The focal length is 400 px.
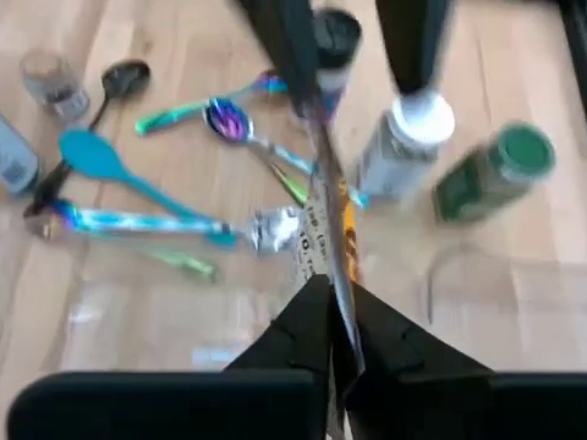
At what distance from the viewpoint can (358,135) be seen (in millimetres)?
401

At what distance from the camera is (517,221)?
1.271ft

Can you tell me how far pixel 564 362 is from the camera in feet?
1.130

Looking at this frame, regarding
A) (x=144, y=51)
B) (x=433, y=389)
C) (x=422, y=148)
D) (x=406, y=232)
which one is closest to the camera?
(x=433, y=389)

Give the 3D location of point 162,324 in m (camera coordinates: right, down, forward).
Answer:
(-0.106, 0.084, 0.317)

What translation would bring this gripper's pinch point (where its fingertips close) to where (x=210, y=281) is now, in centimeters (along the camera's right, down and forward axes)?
(-7.9, 3.3, 22.4)

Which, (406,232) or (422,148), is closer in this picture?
(422,148)

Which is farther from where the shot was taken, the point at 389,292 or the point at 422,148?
the point at 389,292

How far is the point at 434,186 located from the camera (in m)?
0.389

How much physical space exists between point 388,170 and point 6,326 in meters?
0.325

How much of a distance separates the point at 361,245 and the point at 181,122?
0.208 metres

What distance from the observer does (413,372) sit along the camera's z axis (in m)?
0.057

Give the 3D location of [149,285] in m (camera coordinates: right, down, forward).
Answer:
(-0.119, 0.054, 0.326)

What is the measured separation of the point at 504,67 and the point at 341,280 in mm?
472

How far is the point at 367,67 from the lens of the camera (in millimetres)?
433

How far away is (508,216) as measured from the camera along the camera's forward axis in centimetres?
38.8

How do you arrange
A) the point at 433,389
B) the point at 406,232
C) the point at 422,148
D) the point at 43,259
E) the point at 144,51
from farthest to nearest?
the point at 144,51, the point at 406,232, the point at 43,259, the point at 422,148, the point at 433,389

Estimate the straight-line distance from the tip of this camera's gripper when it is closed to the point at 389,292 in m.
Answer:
0.254

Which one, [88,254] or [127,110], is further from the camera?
[127,110]

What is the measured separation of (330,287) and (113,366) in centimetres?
27.2

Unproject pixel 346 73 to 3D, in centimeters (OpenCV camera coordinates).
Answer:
(4.3, -11.7, 31.8)

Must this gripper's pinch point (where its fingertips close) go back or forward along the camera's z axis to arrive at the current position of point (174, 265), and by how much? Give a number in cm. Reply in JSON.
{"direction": "forward", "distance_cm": 22.4}

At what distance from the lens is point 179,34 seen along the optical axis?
0.419 m

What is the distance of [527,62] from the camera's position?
0.463 m

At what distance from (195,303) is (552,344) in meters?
0.314

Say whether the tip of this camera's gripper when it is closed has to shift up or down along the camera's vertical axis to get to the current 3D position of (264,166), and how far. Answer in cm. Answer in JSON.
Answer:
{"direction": "up", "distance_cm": 6.9}

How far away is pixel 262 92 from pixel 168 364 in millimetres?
271
